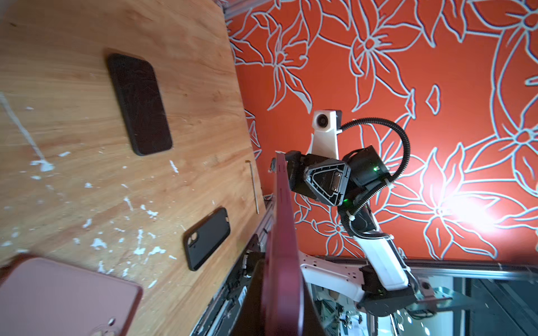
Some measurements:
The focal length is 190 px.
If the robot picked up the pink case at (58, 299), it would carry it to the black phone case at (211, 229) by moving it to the right in the frame.
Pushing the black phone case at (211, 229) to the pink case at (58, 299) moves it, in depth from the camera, closer
